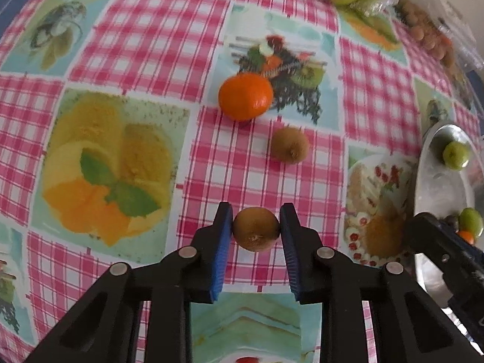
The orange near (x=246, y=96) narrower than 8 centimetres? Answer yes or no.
Yes

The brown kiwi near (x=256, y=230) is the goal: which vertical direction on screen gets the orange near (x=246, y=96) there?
down

